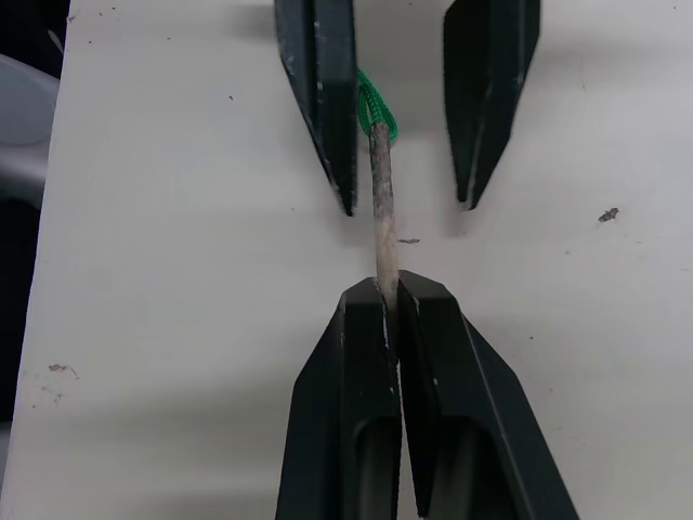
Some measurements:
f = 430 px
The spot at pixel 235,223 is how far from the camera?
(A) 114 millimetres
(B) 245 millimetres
(A) 114 millimetres
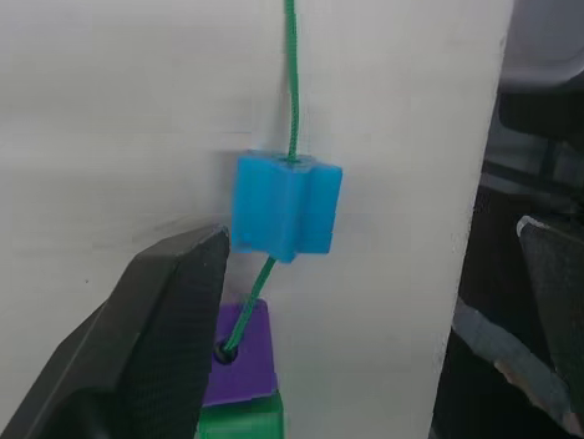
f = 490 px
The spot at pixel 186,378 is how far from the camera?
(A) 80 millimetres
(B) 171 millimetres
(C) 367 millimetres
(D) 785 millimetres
(A) 80 millimetres
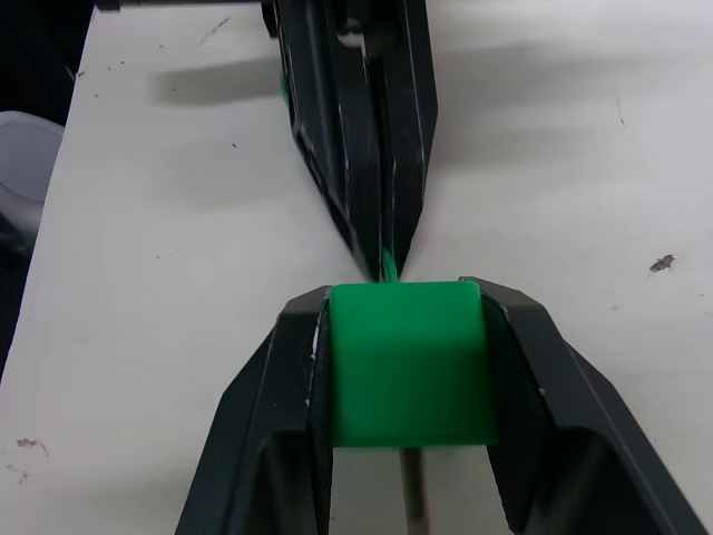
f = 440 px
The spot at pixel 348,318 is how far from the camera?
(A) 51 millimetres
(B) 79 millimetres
(B) 79 millimetres
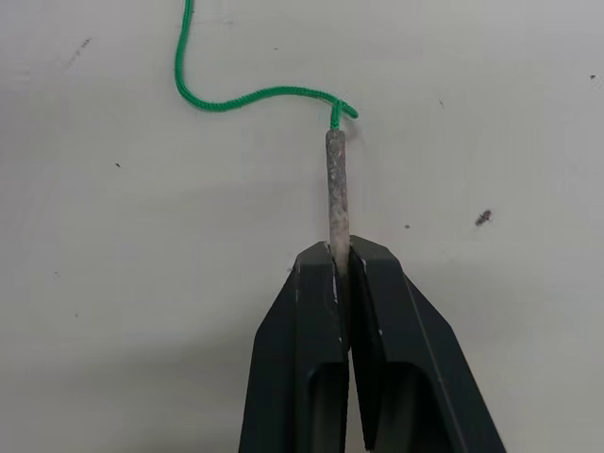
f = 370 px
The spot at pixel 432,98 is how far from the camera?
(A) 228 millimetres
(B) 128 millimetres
(B) 128 millimetres
